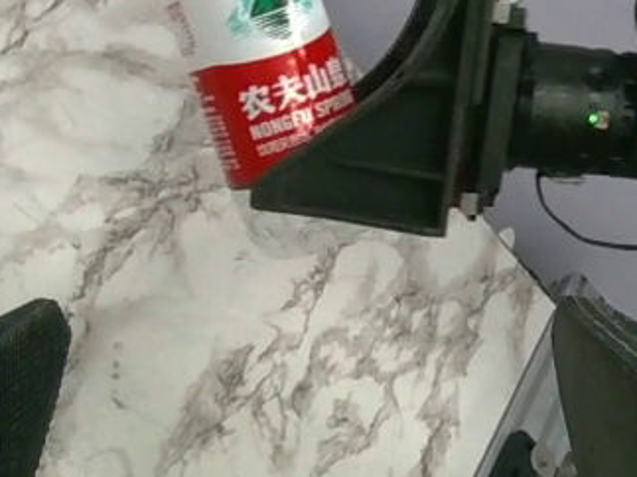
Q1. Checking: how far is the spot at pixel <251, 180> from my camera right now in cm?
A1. 35.5cm

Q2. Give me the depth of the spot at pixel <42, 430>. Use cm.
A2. 14.4cm

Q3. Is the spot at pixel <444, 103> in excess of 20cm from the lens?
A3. yes

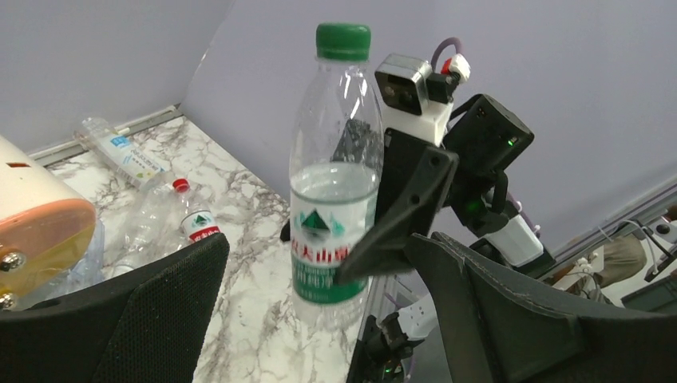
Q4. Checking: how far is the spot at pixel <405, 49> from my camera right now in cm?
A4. 78.2cm

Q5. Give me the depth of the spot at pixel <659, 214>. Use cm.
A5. 76.6cm

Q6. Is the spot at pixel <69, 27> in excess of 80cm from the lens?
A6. no

